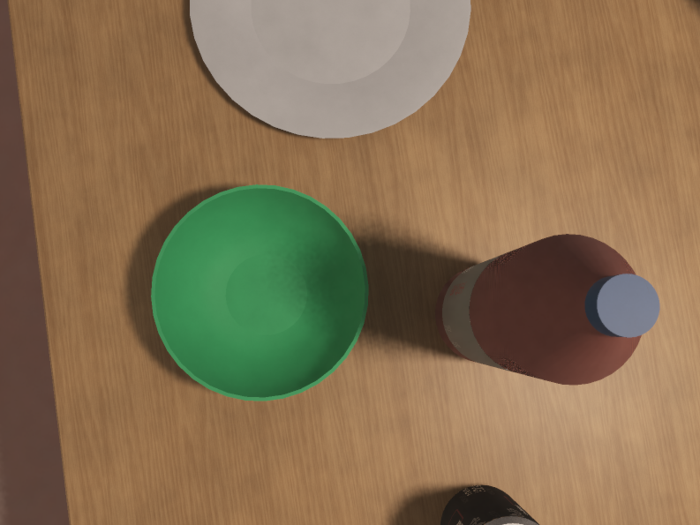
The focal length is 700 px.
Operator: What's the depth to the bowl at x=259, y=292? (in inches) Round it. Leave out the unit.
Robot: 25
Operator: Report the point-to-point distance between the bowl at x=259, y=292 and the bottle at x=549, y=311. (in inches) Round it. Leave out the unit.
Robot: 13
Operator: For point x=498, y=356 and the bottle at x=549, y=311, whose distance to the camera is larger?
Robot: point x=498, y=356
Operator: Find the distance between point x=441, y=387 and point x=271, y=231. (in inches) Round it. Leave out the unit.
Robot: 8
Operator: What's the as-the-crow-flies distance from point x=455, y=334 to point x=348, y=343? (in inches) Round it. Leave out the unit.
Robot: 4
Operator: Point x=146, y=213 closer than 60 inches to the lens? Write 1 for yes and 0 for no.
Robot: 1
Operator: how far away is point x=455, y=334 from the camera in this shot
(in inches) Round it. Leave out the unit.
Robot: 22
Operator: How much distance separates the camera from point x=271, y=231? (in inches) Round it. Leave out the unit.
Robot: 25
